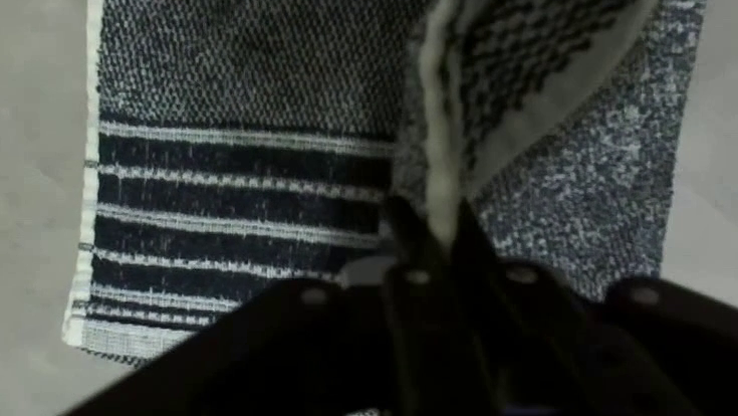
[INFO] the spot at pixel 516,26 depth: 16 cm.
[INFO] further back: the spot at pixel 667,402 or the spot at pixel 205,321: The spot at pixel 205,321.
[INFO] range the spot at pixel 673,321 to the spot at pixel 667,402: 3 cm.
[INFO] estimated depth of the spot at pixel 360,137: 31 cm.
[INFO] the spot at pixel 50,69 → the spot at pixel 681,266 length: 28 cm.
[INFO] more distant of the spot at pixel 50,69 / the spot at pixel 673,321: The spot at pixel 50,69.
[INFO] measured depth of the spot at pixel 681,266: 32 cm.
